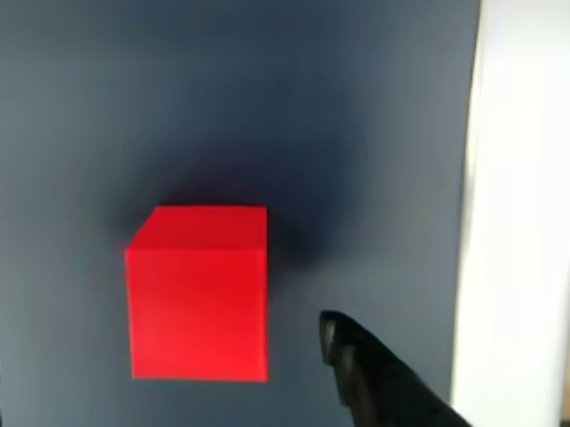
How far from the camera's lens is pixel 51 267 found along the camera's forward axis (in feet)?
0.481

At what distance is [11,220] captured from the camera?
140 mm

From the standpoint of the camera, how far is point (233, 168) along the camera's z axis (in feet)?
0.465

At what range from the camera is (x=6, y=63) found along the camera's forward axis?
123 mm

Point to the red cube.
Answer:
(197, 294)

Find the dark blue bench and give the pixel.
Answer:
(35, 38)

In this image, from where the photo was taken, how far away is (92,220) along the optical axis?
0.469 ft

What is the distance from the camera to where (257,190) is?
14.5 cm

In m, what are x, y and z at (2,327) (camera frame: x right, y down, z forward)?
(-0.097, 0.039, 0.150)

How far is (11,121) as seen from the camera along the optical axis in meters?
0.130

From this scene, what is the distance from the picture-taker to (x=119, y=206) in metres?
0.142
